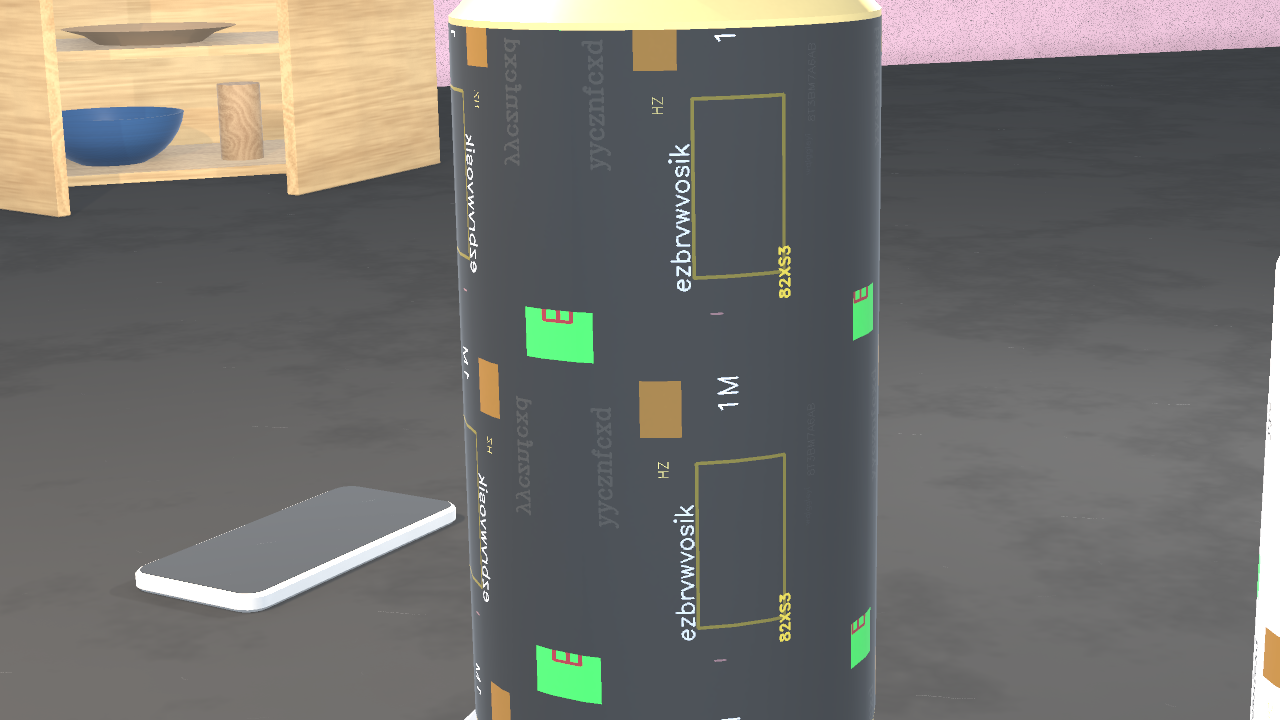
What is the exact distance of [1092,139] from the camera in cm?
238.9

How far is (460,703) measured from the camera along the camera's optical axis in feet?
2.297

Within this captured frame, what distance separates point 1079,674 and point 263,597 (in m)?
0.330

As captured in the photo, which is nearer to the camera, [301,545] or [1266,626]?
[1266,626]

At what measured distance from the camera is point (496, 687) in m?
0.301

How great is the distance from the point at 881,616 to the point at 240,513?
33.0 cm

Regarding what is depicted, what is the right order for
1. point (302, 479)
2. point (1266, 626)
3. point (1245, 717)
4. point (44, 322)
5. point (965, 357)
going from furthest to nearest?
point (44, 322)
point (965, 357)
point (302, 479)
point (1245, 717)
point (1266, 626)

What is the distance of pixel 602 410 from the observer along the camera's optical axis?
27.7cm

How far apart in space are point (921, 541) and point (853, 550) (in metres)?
0.586

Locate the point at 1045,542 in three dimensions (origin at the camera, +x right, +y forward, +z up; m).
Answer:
(0.183, 0.867, -0.082)

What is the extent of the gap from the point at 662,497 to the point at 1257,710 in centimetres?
30.2

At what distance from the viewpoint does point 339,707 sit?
699 mm

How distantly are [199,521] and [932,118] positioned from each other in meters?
1.898

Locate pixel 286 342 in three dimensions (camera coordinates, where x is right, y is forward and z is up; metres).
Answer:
(-0.241, 1.312, 0.012)

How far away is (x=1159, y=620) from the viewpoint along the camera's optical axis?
769 millimetres

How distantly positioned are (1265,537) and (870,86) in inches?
10.90

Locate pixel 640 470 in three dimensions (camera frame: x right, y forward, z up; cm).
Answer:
(0.0, 27.7, -1.6)

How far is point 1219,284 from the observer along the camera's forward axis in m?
1.453

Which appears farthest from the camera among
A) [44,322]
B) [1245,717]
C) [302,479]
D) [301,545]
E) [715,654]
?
[44,322]

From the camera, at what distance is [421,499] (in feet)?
3.020

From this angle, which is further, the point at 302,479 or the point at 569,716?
the point at 302,479

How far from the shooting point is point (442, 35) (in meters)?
3.321
